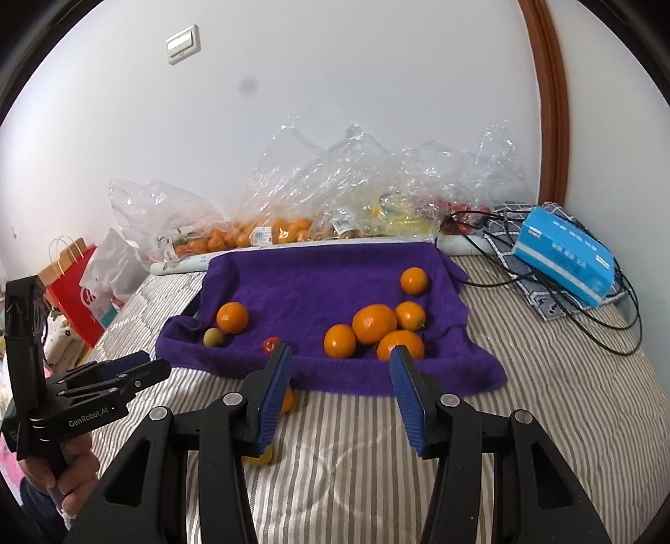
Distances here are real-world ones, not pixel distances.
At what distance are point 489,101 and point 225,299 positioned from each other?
24.66 inches

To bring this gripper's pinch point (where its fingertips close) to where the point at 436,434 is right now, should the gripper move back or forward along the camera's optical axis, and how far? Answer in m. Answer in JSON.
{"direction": "back", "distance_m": 0.064}

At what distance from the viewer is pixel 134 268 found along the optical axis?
20.64 inches

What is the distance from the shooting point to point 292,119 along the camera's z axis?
428mm

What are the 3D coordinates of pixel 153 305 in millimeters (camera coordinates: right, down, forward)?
(-350, 39, 391)

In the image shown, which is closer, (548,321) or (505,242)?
(548,321)

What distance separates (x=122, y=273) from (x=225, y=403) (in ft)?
2.23

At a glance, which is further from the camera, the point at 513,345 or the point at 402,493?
the point at 513,345

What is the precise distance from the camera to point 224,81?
371 millimetres

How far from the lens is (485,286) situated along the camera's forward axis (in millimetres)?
289

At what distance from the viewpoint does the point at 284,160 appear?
42.6 centimetres

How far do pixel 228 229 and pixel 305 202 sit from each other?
193mm

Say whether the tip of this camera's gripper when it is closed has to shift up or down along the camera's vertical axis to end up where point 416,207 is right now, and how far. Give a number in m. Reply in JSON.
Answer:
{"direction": "up", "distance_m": 0.153}

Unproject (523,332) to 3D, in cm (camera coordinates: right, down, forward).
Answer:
(20.8, 5.4, 23.5)

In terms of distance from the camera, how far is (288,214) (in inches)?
18.67

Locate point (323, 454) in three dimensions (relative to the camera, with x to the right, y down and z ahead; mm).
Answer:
(-14, 139, 177)

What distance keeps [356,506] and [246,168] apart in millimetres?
584

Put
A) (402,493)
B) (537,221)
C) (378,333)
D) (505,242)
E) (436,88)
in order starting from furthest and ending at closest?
(436,88) > (505,242) > (537,221) > (378,333) > (402,493)

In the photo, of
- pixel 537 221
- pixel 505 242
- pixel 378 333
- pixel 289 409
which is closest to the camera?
pixel 289 409

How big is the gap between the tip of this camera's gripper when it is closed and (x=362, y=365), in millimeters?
83

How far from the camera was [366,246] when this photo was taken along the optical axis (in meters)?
0.37

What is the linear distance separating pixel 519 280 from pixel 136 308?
0.66 m

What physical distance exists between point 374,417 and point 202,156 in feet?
1.95

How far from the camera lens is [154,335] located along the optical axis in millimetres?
324

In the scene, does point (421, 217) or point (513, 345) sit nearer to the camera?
point (513, 345)

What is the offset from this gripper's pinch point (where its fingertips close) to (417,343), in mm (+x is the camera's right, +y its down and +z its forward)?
(65, 14, 82)

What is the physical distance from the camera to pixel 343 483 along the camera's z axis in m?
0.15
